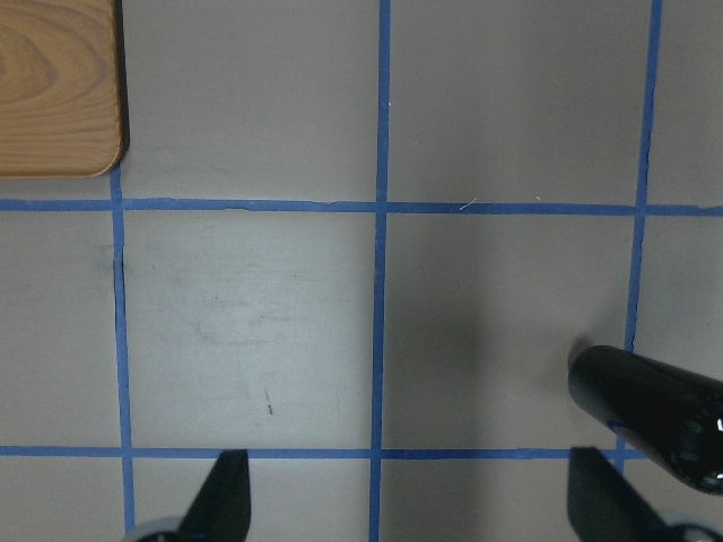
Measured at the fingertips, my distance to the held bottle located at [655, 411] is 27.0 cm.
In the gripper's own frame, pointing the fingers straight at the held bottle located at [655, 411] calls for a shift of 18.5 cm to the right and 5.7 cm down.
